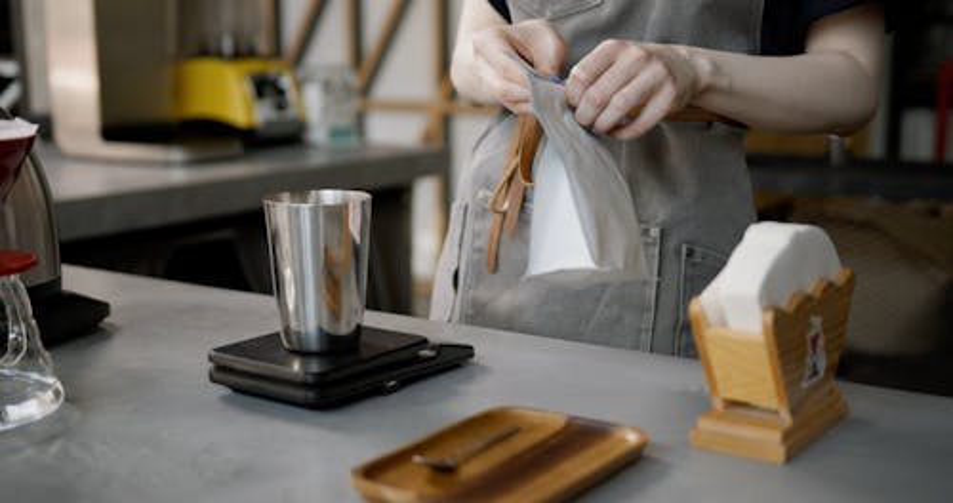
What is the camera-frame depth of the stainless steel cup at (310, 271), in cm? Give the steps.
Edge pixels: (316, 189), (316, 354)
Actual size across the view: about 13.5 cm
Size in pixels = 354 - 189 = 165 px
Focal length: about 1190 px
Distance from the camera = focal length * actual size / size in pixels = 1190 * 13.5 / 165 = 97.4 cm
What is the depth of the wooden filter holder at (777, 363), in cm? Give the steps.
Edge pixels: (851, 270), (693, 445)
Actual size across the view: about 16.7 cm
Size in pixels = sqrt((851 - 693)^2 + (445 - 270)^2) = 236 px
Distance from the camera = focal length * actual size / size in pixels = 1190 * 16.7 / 236 = 84.2 cm
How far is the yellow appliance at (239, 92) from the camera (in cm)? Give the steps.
Edge pixels: (173, 96), (301, 99)
Actual size across the view: about 32.3 cm
Size in pixels = sqrt((301 - 173)^2 + (99 - 96)^2) = 128 px
Distance from the camera = focal length * actual size / size in pixels = 1190 * 32.3 / 128 = 300.3 cm
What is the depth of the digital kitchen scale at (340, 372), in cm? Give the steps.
Edge pixels: (209, 376), (474, 356)
Actual size across the view: about 22.1 cm
Size in pixels = sqrt((474 - 209)^2 + (376 - 356)^2) = 266 px
Distance from the camera = focal length * actual size / size in pixels = 1190 * 22.1 / 266 = 98.9 cm
